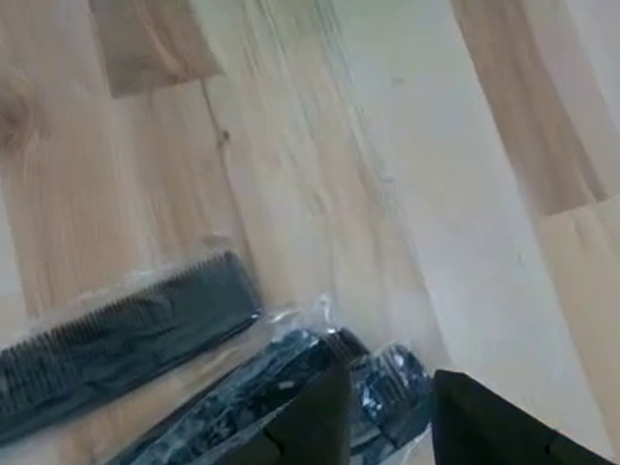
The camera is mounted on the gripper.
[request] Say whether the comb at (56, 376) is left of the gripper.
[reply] Yes
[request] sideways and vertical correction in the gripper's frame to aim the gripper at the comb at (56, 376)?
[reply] Left: 0.104 meters, down: 0.029 meters
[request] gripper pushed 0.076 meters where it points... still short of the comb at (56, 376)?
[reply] No
